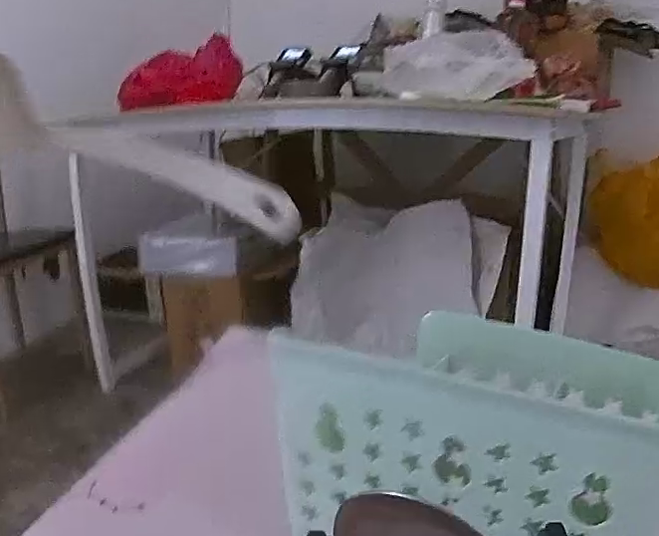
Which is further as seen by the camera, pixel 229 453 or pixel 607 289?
pixel 607 289

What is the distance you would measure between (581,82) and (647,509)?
5.477 ft

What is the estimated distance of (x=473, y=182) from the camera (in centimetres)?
194.7

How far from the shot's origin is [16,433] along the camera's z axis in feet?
4.490

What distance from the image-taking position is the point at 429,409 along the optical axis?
234 millimetres

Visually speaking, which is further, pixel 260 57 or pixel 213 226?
pixel 260 57

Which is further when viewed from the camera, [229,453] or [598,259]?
[598,259]

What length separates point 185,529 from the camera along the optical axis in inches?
13.57

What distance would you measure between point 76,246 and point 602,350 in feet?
5.245

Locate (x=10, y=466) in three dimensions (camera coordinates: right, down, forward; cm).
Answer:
(-75.6, 40.9, 123.1)

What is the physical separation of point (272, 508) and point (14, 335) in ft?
5.902

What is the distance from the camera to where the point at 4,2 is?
1.657 metres

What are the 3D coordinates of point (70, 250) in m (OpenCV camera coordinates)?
(-0.734, -0.077, 1.634)

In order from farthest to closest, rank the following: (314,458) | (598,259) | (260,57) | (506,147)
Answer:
(260,57), (506,147), (598,259), (314,458)

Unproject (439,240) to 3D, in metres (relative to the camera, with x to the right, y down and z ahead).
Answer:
(0.280, -0.073, 1.569)

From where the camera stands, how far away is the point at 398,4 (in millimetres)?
2205

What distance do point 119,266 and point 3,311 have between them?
43.5 centimetres

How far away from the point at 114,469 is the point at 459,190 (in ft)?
5.546

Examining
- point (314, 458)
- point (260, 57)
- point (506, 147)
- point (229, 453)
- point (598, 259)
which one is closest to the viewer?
point (314, 458)

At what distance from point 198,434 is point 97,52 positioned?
6.524 ft

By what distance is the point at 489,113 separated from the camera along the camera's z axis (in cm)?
90.7

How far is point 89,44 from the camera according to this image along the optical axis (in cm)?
199.7

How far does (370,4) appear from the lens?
225.6 centimetres
